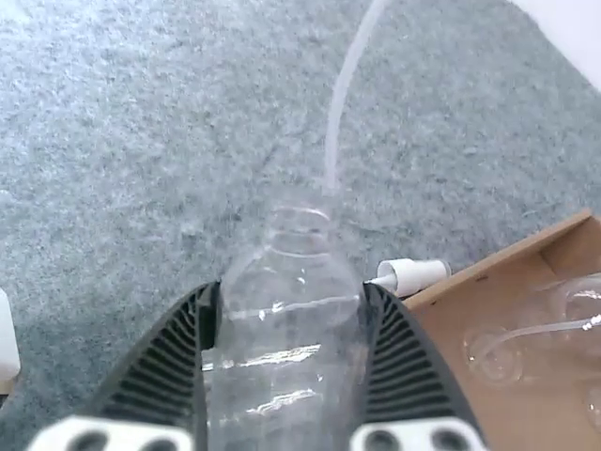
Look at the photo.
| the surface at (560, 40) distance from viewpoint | 19.2 inches |
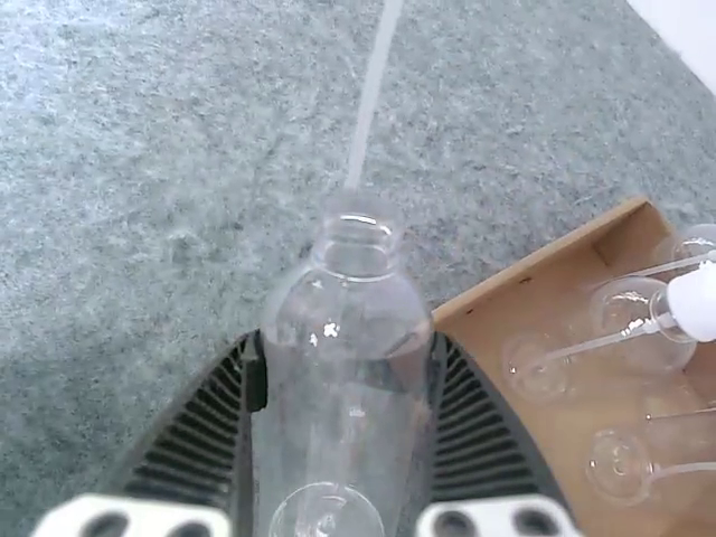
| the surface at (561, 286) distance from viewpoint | 11.8 inches |
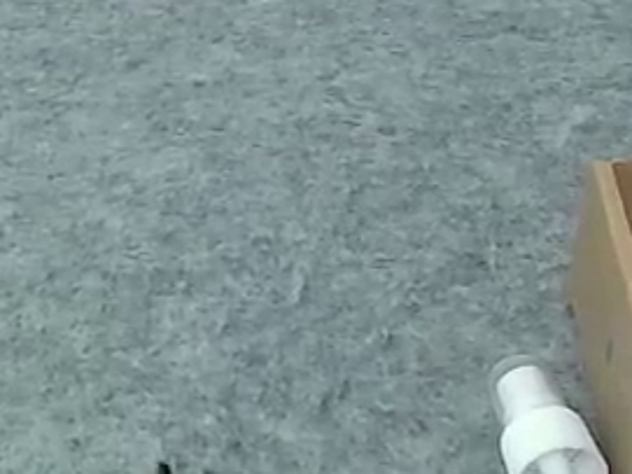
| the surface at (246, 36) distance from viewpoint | 19.8 inches |
